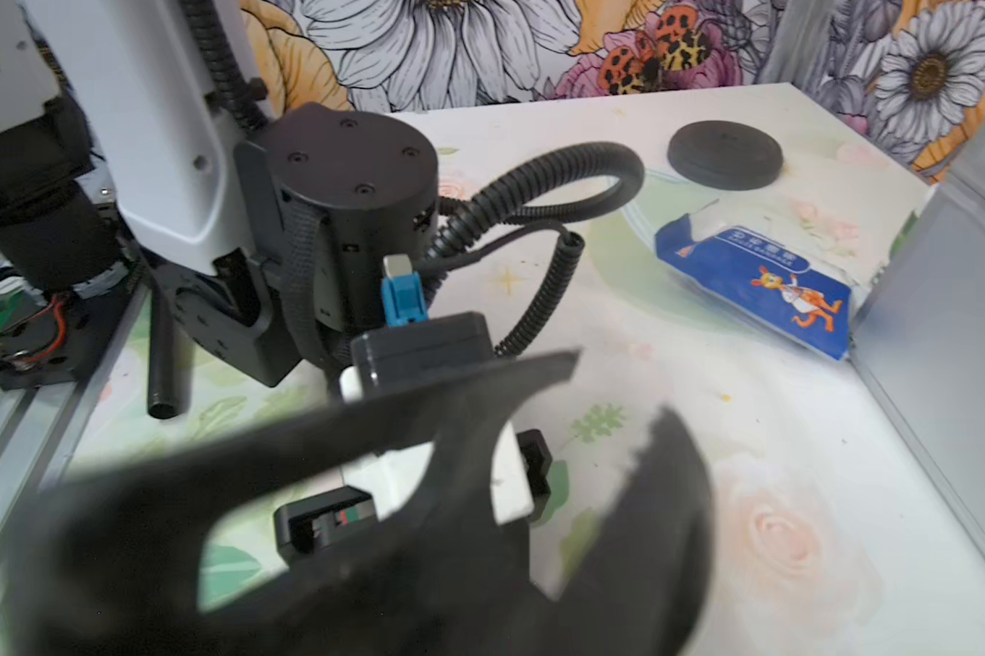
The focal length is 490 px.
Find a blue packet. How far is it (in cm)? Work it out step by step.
Location: (740, 265)
Edge pixels: (667, 223), (848, 327)
Size in pixels = sqrt((848 - 667)**2 + (327 - 223)**2) = 209 px
True size ~ 13.6 cm
Distance = focal length * true size / size in pixels = 490 * 13.6 / 209 = 31.9 cm
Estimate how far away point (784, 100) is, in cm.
59.8
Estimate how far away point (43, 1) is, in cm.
15.7
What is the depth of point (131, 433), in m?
0.29
